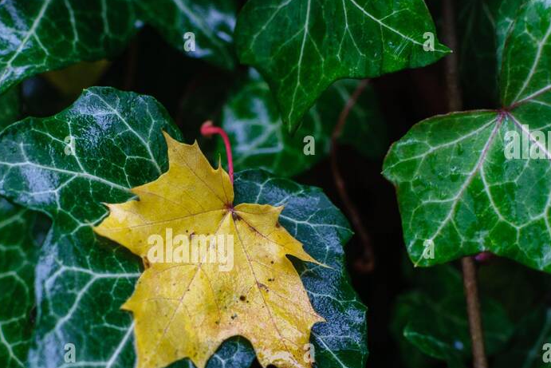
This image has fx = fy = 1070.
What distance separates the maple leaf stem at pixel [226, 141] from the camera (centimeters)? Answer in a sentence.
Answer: From where the picture was taken, the maple leaf stem at pixel [226, 141] is about 29 cm away.
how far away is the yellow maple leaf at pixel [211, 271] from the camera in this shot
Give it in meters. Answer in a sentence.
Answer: The camera sees the yellow maple leaf at pixel [211, 271] at a depth of 0.27 m.
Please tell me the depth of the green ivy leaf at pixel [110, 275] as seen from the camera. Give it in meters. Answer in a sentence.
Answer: In camera coordinates, the green ivy leaf at pixel [110, 275] has a depth of 0.26 m.
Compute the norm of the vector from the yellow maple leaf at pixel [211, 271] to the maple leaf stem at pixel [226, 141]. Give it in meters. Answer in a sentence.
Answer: The maple leaf stem at pixel [226, 141] lies at a distance from the yellow maple leaf at pixel [211, 271] of about 0.04 m.
